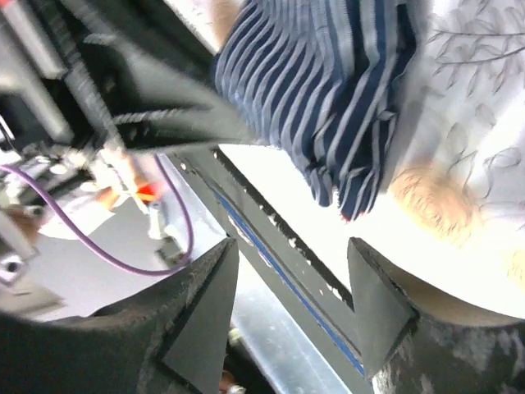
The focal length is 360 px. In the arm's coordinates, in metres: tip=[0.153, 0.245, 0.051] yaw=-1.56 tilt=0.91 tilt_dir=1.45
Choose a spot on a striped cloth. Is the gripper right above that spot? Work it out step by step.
Striped cloth: at (329, 91)
Where the gripper would land: (369, 197)
Error right in the picture ~ -0.004 m
Error up in the picture ~ 0.060 m
Picture right, in the arm's axes = (cos(yaw), sin(yaw)) = (cos(-1.56), sin(-1.56)) = (0.011, -1.000)
Picture up, in the arm's axes = (-sin(yaw), cos(yaw)) = (1.000, 0.011)
Move = error right * picture right + error up * picture up = -0.004 * (0.011, -1.000) + 0.060 * (1.000, 0.011) = (0.060, 0.005) m
Target = tip + move = (0.153, 0.245) + (0.060, 0.005) = (0.213, 0.250) m
Length of the move = sqrt(0.060**2 + 0.005**2) = 0.060 m
Lined up (within 0.02 m)? 0.060 >= 0.02, so no
